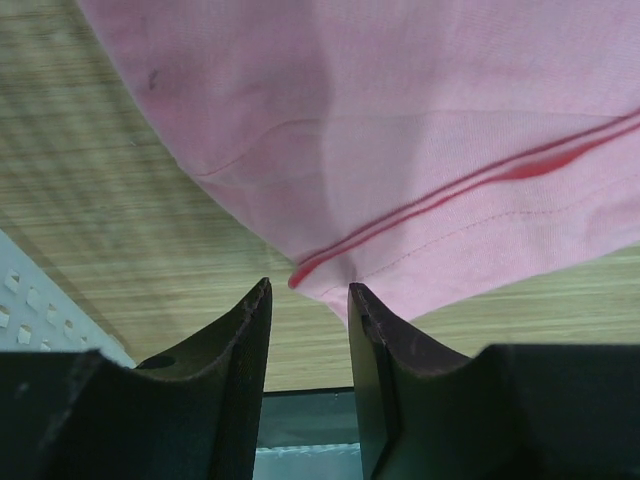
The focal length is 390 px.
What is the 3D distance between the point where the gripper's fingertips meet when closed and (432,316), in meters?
0.07

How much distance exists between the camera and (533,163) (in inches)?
4.70

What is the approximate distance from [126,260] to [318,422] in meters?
0.20

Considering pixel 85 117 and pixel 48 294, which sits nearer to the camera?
pixel 85 117

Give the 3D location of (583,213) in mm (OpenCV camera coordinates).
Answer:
(87, -10, 129)

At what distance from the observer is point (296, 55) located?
94mm

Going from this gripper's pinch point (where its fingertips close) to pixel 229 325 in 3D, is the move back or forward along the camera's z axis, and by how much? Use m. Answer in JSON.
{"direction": "back", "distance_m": 0.049}

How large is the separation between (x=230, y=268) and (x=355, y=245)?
0.05 m

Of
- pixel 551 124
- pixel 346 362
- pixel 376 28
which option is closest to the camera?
pixel 376 28

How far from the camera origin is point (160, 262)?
0.495 ft

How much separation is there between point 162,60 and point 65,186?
0.06 metres

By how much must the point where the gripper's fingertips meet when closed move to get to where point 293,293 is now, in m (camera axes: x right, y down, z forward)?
(-0.009, 0.004, 0.021)

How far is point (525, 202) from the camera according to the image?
127mm

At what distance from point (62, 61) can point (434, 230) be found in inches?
4.69

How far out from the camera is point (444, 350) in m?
0.08

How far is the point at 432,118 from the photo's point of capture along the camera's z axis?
10.9cm

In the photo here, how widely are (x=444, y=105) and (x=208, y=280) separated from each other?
0.362 feet

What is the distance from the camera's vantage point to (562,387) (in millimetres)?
32

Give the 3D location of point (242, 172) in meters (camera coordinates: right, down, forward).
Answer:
(-0.022, -0.020, 0.110)

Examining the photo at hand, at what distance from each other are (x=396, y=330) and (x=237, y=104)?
6.9 cm

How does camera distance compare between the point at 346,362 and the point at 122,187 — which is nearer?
the point at 122,187

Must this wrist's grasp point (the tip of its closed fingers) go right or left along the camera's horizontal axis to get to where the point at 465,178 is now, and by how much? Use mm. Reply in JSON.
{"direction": "right", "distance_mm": 50}

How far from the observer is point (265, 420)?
282 mm

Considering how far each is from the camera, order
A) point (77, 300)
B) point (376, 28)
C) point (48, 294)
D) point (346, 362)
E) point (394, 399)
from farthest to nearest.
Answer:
1. point (346, 362)
2. point (77, 300)
3. point (48, 294)
4. point (376, 28)
5. point (394, 399)

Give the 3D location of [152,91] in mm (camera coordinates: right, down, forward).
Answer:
(-40, -36, 93)

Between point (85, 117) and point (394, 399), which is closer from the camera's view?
point (394, 399)

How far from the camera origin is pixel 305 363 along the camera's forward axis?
0.733 ft
